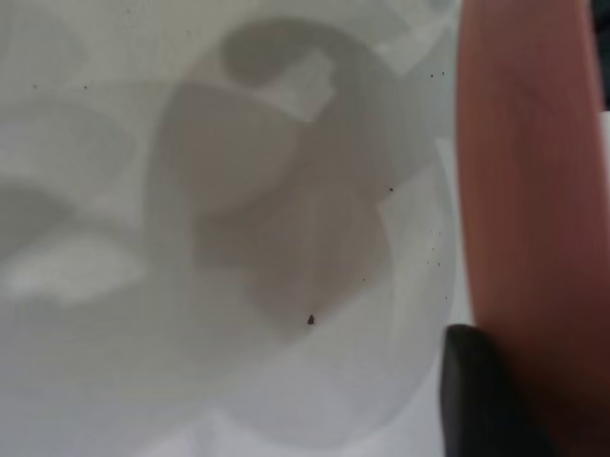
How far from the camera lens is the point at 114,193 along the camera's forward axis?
236 millimetres

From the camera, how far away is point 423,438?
0.328 meters

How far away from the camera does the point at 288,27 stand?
0.284 m

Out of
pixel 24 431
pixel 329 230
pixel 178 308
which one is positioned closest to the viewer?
pixel 24 431

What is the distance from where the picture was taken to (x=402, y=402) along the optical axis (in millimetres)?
320

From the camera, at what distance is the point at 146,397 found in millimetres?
241

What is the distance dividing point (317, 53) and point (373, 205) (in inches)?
3.25

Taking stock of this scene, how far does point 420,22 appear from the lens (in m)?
0.334

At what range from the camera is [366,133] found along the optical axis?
0.309 m

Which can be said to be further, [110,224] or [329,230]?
[329,230]

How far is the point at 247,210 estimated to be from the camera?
0.269 meters

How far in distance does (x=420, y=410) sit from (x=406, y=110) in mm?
168

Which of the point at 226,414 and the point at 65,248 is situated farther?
the point at 226,414

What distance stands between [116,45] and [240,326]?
0.427 ft

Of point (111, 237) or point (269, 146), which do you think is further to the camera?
point (269, 146)

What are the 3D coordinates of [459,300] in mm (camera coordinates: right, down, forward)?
(88, 39, 347)

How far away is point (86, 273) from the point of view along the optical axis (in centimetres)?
22.9

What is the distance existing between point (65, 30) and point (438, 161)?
206 mm

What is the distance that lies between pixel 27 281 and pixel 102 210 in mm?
38

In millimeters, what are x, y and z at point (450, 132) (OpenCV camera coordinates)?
(82, -61, 345)

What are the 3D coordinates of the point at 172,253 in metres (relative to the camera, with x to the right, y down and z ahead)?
(-0.059, 0.008, 0.249)

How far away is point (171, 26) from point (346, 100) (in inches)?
3.76

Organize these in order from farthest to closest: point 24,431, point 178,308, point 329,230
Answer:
1. point 329,230
2. point 178,308
3. point 24,431
